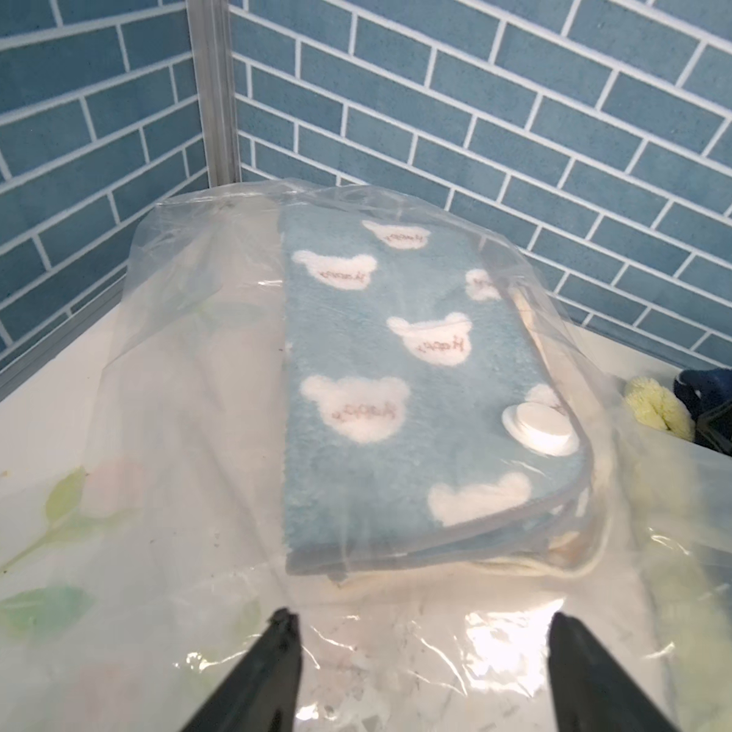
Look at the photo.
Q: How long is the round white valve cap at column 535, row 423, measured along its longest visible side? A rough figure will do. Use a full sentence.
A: The real-world length of the round white valve cap at column 535, row 423 comes to approximately 0.06 metres.
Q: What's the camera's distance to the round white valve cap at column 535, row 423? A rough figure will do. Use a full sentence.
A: The round white valve cap at column 535, row 423 sits 0.30 metres from the camera.
